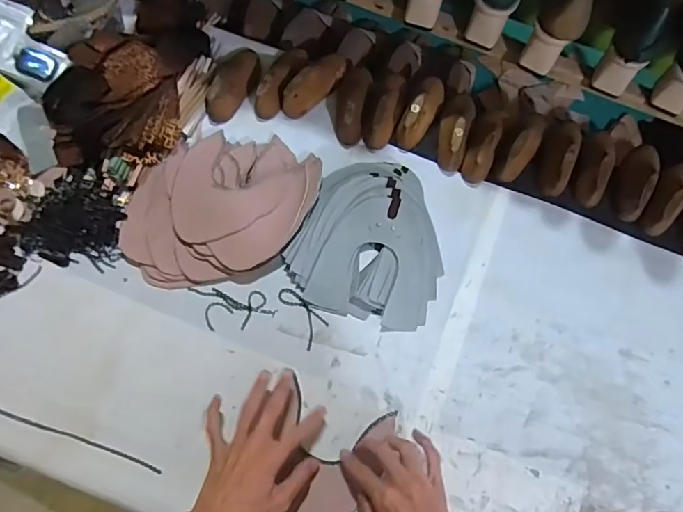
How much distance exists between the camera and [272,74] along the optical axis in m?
0.762

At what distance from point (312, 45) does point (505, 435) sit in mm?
713

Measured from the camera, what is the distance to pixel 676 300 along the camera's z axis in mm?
679

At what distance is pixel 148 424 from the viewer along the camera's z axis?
61.5 centimetres

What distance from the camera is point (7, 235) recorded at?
697 millimetres

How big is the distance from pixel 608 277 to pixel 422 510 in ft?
1.356

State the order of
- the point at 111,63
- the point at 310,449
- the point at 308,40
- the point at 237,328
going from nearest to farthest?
1. the point at 310,449
2. the point at 237,328
3. the point at 111,63
4. the point at 308,40

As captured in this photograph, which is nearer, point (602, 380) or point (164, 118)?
point (602, 380)

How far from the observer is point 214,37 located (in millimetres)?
815

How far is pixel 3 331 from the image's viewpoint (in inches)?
25.93

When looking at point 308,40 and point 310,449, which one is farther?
point 308,40

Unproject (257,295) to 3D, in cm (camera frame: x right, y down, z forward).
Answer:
(-11.3, 5.3, 67.7)

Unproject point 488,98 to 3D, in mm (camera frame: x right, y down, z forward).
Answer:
(285, -306, 951)

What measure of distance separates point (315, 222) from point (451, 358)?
25.6 centimetres

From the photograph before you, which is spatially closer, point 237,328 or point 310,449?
point 310,449

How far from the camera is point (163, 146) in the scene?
2.357 feet

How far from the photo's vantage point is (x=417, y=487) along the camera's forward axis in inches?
20.10

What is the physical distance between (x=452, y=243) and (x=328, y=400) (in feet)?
0.924

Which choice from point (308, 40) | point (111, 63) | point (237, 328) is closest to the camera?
point (237, 328)

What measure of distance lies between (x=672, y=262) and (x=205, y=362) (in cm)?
67.0

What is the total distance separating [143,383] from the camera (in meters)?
0.630

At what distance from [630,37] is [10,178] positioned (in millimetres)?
862

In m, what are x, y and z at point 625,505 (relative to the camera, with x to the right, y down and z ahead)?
(0.346, 0.304, 0.590)
